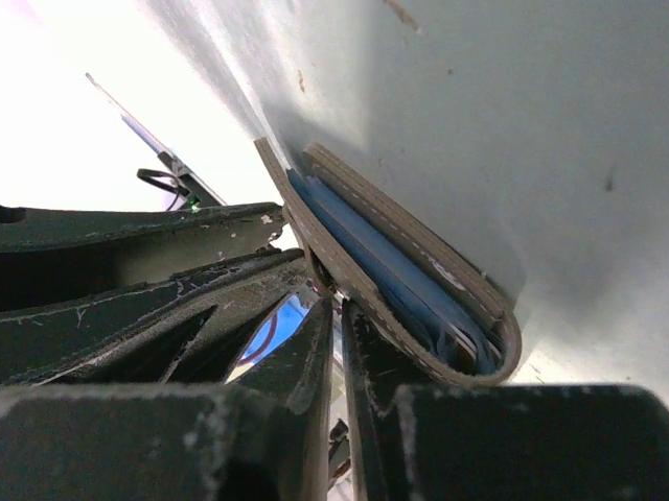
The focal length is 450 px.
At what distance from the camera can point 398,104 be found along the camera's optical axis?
6.4cm

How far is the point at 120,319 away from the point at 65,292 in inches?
1.49

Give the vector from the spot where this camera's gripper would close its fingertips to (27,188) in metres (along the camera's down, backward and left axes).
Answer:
(-0.104, -0.472, 0.425)

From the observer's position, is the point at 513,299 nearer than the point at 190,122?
Yes

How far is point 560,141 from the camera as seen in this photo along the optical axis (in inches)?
1.79

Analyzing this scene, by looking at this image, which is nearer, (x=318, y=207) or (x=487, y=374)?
(x=487, y=374)

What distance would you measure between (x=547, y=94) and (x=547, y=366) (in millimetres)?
68

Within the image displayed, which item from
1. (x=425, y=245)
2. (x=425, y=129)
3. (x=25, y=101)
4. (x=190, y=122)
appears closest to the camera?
(x=425, y=129)

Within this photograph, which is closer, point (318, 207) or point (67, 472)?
point (67, 472)

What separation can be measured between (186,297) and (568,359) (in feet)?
0.29

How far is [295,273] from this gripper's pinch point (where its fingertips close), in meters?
0.02

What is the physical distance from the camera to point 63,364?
0.315 ft

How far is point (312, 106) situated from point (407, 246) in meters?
0.04

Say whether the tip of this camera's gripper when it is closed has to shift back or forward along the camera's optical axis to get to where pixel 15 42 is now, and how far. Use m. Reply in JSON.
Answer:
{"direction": "forward", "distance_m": 0.374}

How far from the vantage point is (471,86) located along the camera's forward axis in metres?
0.05

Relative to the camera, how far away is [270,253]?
137 millimetres

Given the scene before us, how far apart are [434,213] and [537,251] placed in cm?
2.2

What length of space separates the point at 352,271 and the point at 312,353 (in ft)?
0.07

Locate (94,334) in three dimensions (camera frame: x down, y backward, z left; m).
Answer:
(0.019, -0.103, 0.055)

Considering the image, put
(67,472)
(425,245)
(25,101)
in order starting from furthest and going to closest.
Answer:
1. (25,101)
2. (425,245)
3. (67,472)

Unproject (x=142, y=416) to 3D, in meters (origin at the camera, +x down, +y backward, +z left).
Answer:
(0.012, -0.034, 0.014)

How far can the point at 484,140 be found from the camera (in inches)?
2.17

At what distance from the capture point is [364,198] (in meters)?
0.10

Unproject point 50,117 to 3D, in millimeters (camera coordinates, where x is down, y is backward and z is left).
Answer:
(-176, -593, 374)

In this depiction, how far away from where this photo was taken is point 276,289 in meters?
0.14

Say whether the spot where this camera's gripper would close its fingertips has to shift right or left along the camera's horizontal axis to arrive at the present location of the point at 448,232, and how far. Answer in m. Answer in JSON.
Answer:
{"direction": "right", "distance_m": 0.020}

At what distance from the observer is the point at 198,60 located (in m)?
0.13
